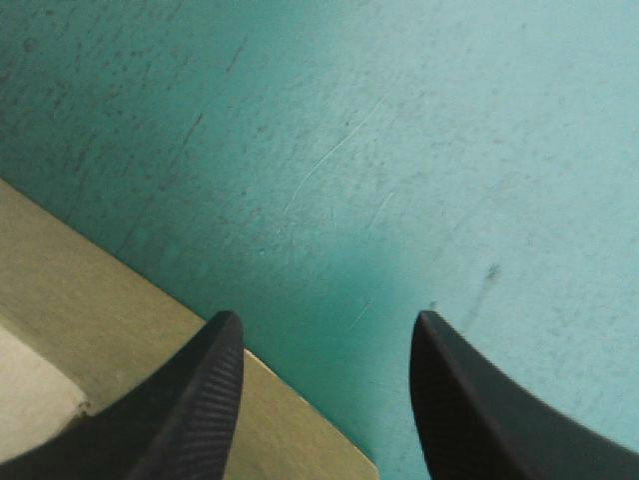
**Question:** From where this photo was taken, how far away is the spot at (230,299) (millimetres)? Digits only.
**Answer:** 288

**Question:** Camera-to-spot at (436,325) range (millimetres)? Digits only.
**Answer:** 109

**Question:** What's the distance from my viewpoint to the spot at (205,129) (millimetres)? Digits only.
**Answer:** 297

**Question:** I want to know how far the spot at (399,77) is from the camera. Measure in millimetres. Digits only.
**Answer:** 291

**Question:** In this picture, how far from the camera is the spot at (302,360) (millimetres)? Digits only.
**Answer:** 283

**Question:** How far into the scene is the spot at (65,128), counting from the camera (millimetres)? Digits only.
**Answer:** 303

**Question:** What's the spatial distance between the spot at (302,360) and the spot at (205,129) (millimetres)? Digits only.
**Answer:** 148

